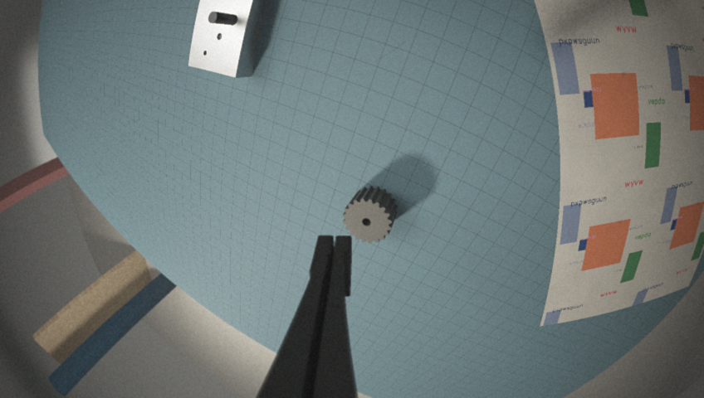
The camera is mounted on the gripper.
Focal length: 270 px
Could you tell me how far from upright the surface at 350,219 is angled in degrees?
about 90 degrees
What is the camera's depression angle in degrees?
about 59 degrees
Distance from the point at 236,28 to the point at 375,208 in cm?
about 15.9 centimetres
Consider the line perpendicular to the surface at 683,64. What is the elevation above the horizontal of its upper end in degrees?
about 90 degrees
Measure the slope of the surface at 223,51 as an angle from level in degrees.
about 0 degrees
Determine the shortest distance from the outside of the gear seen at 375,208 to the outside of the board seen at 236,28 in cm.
about 12.1 centimetres
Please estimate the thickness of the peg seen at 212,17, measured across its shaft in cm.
about 0.9 centimetres
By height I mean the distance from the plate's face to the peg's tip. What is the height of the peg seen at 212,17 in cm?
about 2.1 centimetres
